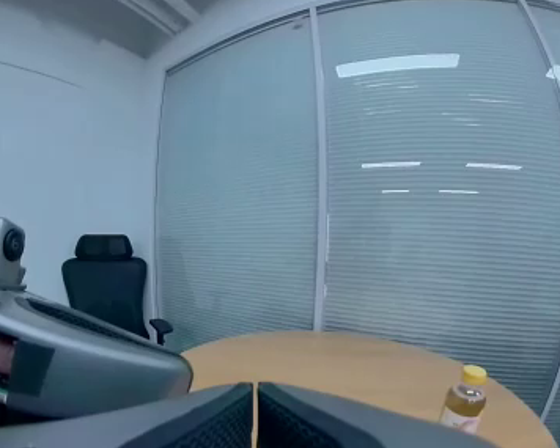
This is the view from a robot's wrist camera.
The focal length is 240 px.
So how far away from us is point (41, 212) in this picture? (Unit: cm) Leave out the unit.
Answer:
98.0
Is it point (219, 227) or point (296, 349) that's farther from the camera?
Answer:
point (219, 227)
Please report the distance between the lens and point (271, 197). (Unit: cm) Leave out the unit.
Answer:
112.2
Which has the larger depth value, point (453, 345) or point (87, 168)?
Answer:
point (87, 168)
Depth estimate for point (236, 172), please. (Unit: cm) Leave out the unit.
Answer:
120.8
